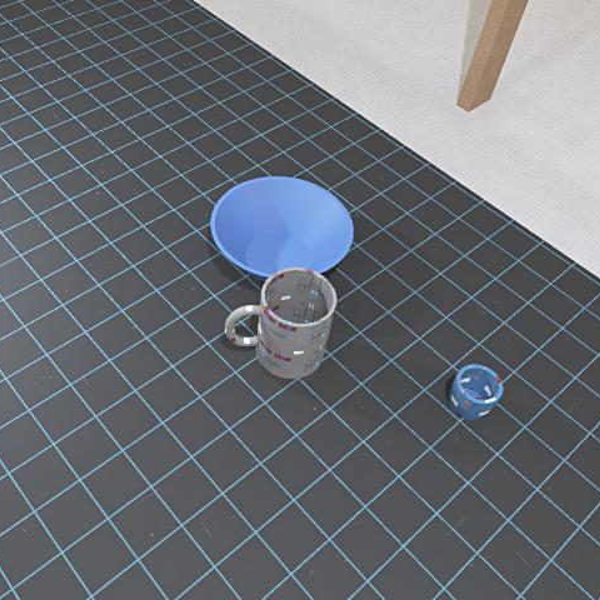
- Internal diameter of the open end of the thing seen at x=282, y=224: 15.7 cm
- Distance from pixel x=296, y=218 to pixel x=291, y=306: 15.1 cm
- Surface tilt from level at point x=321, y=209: 56 degrees
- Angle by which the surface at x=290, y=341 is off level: 90 degrees
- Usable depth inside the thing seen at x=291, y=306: 9.2 cm
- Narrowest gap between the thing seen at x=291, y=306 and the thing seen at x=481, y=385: 13.7 cm
